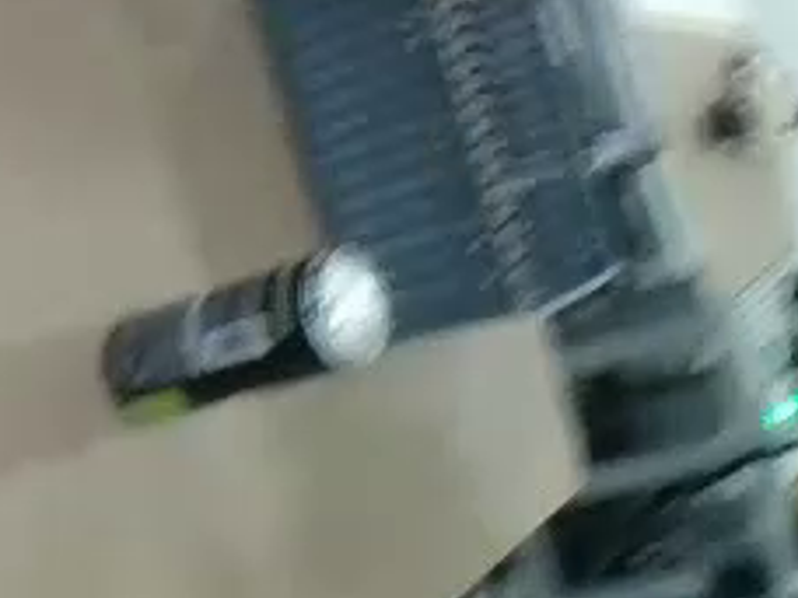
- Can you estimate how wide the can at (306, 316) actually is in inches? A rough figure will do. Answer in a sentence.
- My estimate is 2 inches.
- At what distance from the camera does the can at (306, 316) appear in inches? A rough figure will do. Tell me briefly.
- About 23 inches from the camera.
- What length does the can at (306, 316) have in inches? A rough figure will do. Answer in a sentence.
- I'd put the can at (306, 316) at 6 inches.
